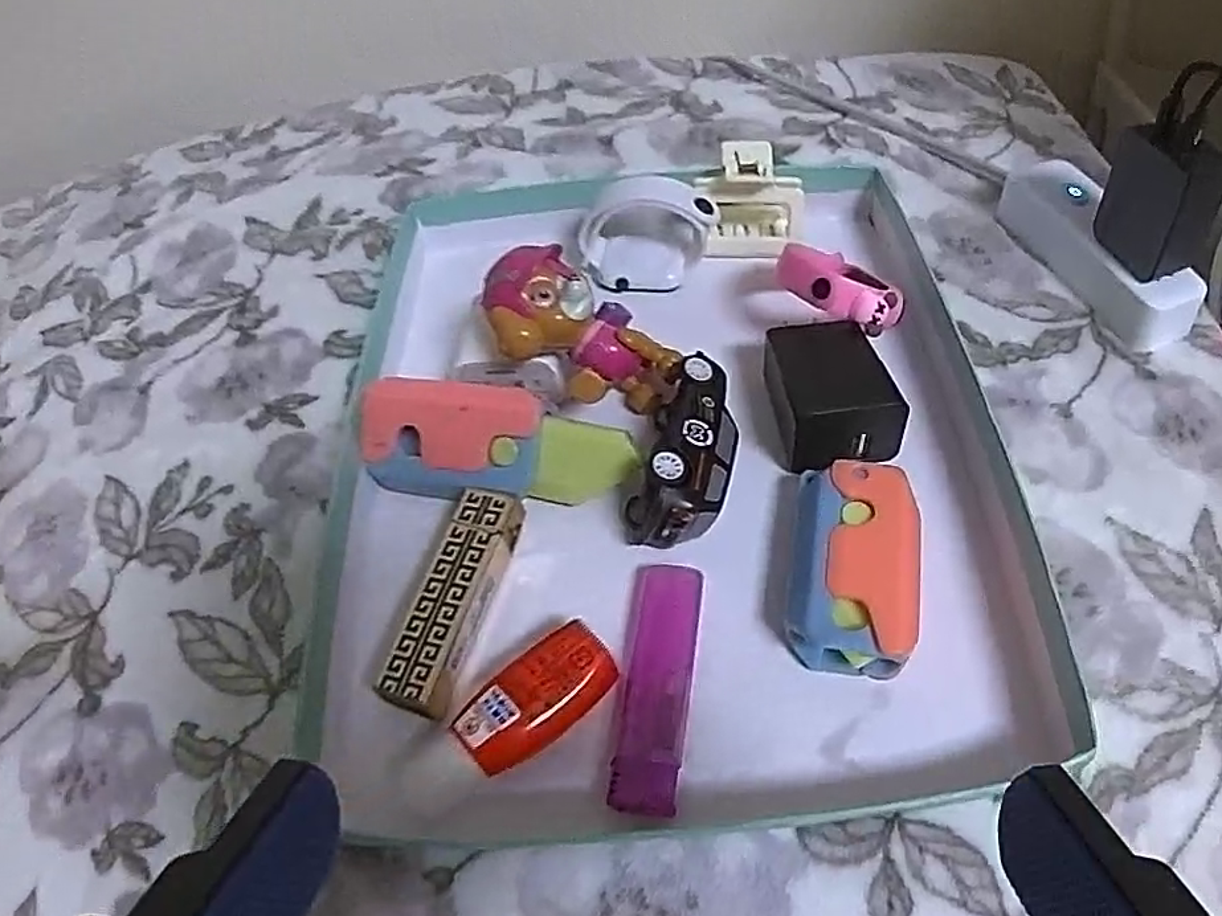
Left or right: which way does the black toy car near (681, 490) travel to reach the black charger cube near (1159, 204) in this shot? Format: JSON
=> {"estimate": "right"}
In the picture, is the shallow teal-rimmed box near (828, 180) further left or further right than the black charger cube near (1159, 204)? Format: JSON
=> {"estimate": "left"}
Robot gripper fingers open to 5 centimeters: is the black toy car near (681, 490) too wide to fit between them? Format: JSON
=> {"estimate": false}
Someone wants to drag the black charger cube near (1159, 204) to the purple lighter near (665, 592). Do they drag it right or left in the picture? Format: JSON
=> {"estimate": "left"}
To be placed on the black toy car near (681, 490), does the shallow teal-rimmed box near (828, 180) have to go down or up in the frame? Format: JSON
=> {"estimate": "down"}
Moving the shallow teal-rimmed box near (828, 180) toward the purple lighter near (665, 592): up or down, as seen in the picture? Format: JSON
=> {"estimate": "down"}
